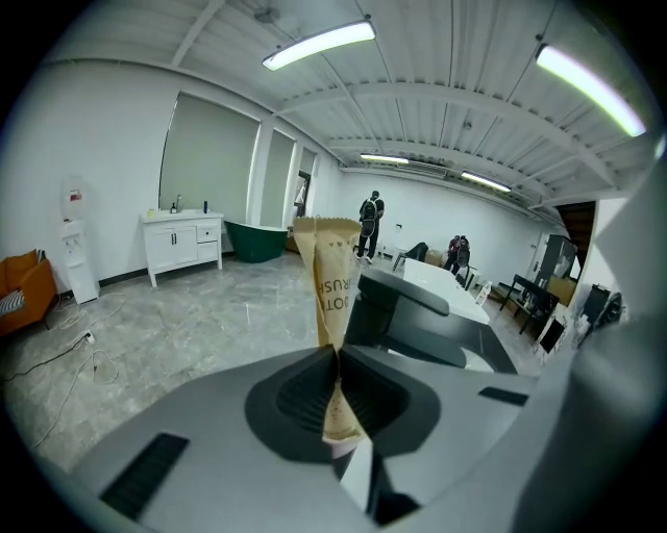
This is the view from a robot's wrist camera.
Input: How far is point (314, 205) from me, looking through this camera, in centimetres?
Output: around 420.8 centimetres
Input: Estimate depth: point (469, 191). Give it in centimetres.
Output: around 308.3 centimetres
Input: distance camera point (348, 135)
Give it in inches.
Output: around 117.9 inches
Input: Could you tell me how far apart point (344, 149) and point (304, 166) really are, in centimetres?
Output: around 120.9 centimetres
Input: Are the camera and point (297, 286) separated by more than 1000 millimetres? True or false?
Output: true
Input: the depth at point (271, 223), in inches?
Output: around 130.0 inches
